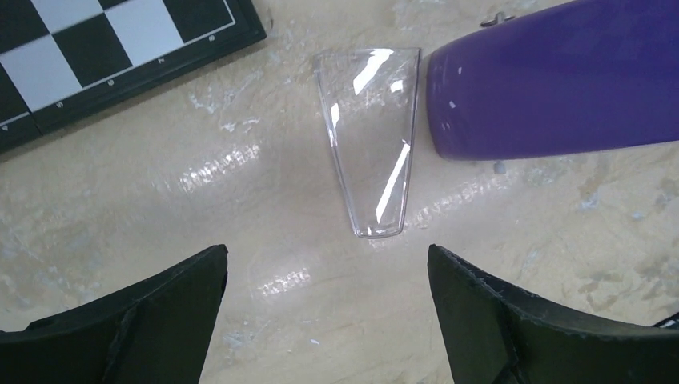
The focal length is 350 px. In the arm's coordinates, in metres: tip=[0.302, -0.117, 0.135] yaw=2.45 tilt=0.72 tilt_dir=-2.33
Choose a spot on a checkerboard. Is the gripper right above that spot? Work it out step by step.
Checkerboard: at (90, 51)
Where the gripper would land: (322, 206)
Error right in the picture ≈ -0.148 m
Error up in the picture ≈ 0.103 m
Picture right, in the arm's axes = (cos(yaw), sin(yaw)) = (cos(2.45), sin(2.45)) = (-0.770, 0.638)
Picture up, in the arm's axes = (-sin(yaw), cos(yaw)) = (-0.638, -0.770)
Move = error right × picture right + error up × picture up = -0.148 × (-0.770, 0.638) + 0.103 × (-0.638, -0.770) = (0.048, -0.174) m
Goal = tip + move = (0.302, -0.117) + (0.048, -0.174) = (0.350, -0.291) m
Distance to move = √(0.048² + (-0.174)²) = 0.180 m
Lined up (within 0.02 m)? 0.180 ≥ 0.02, so no
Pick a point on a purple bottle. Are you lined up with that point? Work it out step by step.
Purple bottle: at (604, 99)
Where the gripper would land: (322, 206)
Error right in the picture ≈ 0.116 m
Error up in the picture ≈ 0.066 m
Picture right, in the arm's axes = (cos(yaw), sin(yaw)) = (cos(2.45), sin(2.45)) = (-0.770, 0.638)
Picture up, in the arm's axes = (-sin(yaw), cos(yaw)) = (-0.638, -0.770)
Move = error right × picture right + error up × picture up = 0.116 × (-0.770, 0.638) + 0.066 × (-0.638, -0.770) = (-0.131, 0.023) m
Goal = tip + move = (0.302, -0.117) + (-0.131, 0.023) = (0.171, -0.094) m
Distance to move = √((-0.131)² + 0.023²) = 0.133 m
Lined up (within 0.02 m)? 0.133 ≥ 0.02, so no
